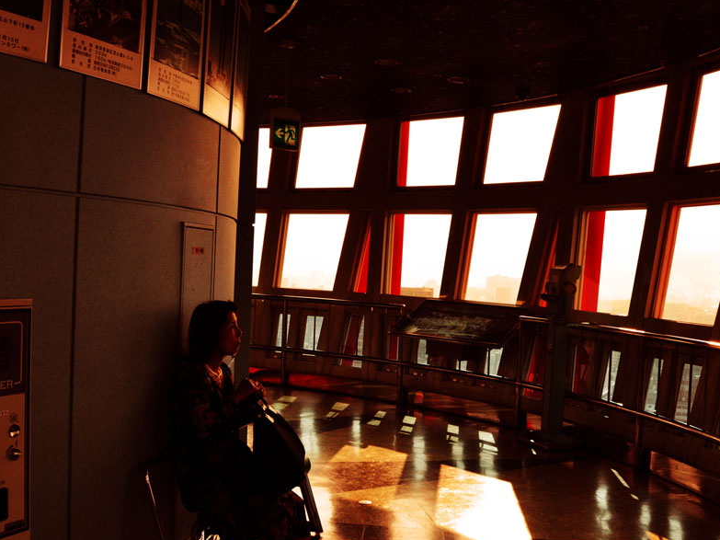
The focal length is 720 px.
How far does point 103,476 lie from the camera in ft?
9.97

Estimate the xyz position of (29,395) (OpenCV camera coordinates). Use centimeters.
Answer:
(-107, 41, 240)

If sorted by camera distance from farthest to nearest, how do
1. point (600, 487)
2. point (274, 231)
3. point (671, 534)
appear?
point (274, 231) > point (600, 487) > point (671, 534)

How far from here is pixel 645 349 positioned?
597cm

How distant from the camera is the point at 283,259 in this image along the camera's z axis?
1160 cm

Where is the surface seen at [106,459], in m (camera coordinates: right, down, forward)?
(-1.06, 0.80, 3.05)

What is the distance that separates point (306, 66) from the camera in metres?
8.10

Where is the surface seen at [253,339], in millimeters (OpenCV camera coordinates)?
(-1509, 999, 10291)

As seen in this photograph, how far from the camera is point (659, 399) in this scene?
20.2 ft

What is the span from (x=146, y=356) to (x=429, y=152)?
24.7 feet

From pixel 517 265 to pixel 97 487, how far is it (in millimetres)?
7005

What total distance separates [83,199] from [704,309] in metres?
5.96

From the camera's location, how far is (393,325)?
27.8 feet

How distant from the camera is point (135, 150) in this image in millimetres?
3124

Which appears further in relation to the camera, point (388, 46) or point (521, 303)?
point (521, 303)

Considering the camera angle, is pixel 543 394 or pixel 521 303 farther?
pixel 521 303

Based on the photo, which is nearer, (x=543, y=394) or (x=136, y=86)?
(x=136, y=86)

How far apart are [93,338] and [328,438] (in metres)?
3.89

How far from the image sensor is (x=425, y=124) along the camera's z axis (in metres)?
10.3

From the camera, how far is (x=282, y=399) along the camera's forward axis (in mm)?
8465

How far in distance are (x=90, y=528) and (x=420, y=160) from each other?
8.05 metres

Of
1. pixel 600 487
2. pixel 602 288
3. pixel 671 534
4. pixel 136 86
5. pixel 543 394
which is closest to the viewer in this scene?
pixel 136 86

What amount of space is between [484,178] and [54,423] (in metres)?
7.56
